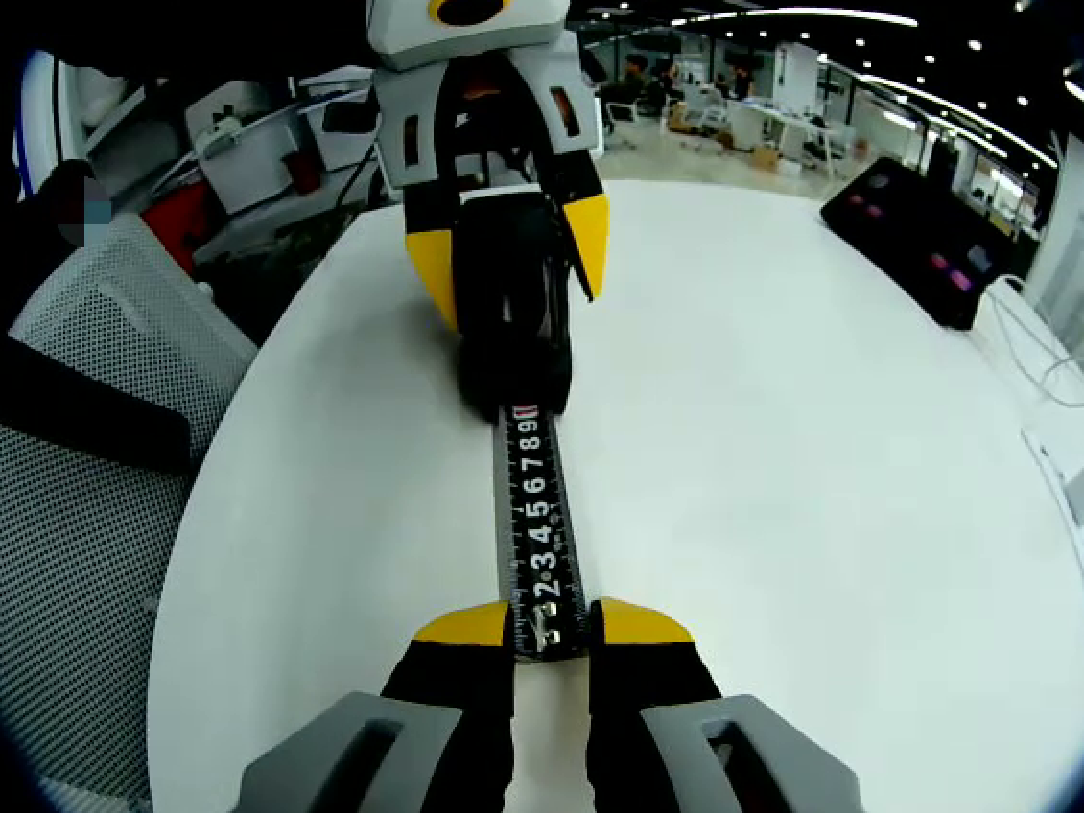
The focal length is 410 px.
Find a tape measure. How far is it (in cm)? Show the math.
Location: (538, 555)
Edges: (499, 538), (571, 526)
Size in the image = √((571 - 499)² + (538 - 526)²) = 73 px
Actual size ≈ 2.5 cm
Depth = focal length · actual size / size in the image = 410 · 2.5 / 73 = 14.0 cm
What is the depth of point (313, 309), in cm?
27.7
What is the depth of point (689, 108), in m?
3.369
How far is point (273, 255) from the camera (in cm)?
120.5
